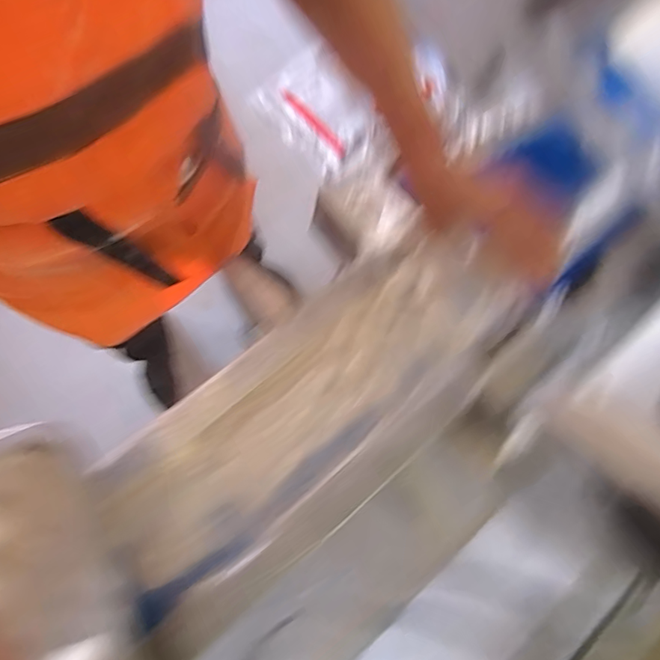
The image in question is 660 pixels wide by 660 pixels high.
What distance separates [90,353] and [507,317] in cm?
87.0

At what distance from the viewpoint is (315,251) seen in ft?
4.056

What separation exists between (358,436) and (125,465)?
0.639 feet

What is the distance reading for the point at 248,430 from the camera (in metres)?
0.424

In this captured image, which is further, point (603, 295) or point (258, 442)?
point (603, 295)

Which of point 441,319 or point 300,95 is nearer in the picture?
point 441,319

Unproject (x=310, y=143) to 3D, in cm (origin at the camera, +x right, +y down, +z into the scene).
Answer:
(-5.7, -51.7, 125.9)

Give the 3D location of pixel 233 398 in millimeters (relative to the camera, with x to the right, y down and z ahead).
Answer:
(-85, 58, 426)

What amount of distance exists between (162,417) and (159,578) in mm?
114

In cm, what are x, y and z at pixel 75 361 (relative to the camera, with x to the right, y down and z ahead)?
(-52.4, 6.1, 97.6)

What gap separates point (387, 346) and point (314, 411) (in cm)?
9.0

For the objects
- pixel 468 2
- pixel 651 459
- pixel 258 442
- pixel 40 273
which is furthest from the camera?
pixel 468 2

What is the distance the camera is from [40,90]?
0.204 metres

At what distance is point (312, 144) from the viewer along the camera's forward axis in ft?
4.127

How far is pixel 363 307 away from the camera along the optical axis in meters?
0.451

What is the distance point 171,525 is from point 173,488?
2.6cm

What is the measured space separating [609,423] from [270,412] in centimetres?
26.8

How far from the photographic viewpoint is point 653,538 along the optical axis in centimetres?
42.9

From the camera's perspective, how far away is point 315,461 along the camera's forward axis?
434 mm

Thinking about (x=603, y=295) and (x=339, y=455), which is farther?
(x=603, y=295)

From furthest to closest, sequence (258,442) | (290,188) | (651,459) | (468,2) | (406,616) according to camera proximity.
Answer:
(290,188) > (468,2) > (406,616) > (258,442) > (651,459)

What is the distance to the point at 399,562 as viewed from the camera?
678mm

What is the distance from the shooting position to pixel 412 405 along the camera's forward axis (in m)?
0.455
